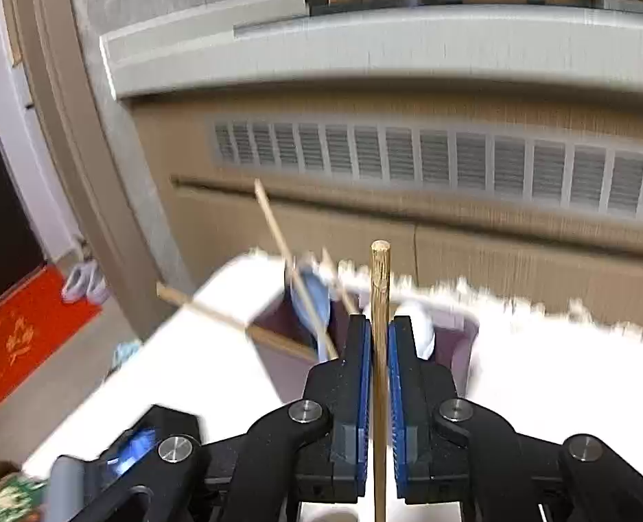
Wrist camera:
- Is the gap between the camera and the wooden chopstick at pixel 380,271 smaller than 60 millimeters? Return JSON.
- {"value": false}
